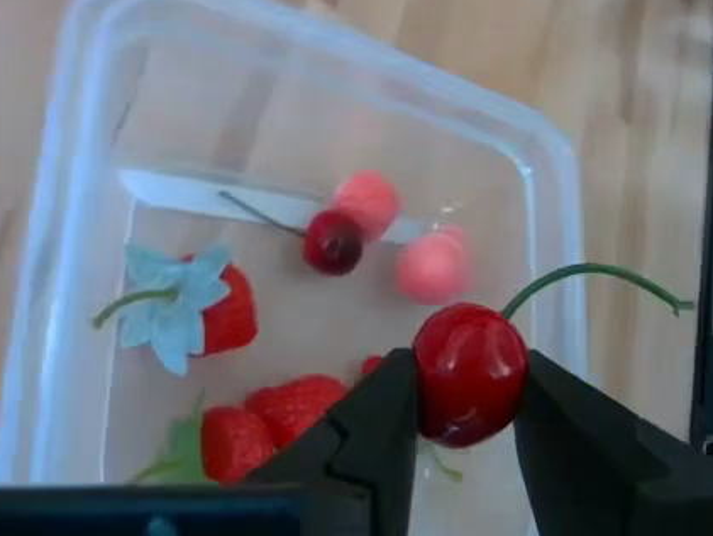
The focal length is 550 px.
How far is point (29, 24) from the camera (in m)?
0.170
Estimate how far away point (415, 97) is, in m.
0.178
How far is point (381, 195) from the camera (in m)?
0.208
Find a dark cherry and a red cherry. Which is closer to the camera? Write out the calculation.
Dark cherry: pixel (332, 241), depth ≈ 19.7 cm
Red cherry: pixel (468, 374), depth ≈ 9.6 cm
Comparison: 9.6 < 19.7
Closer to the camera: red cherry
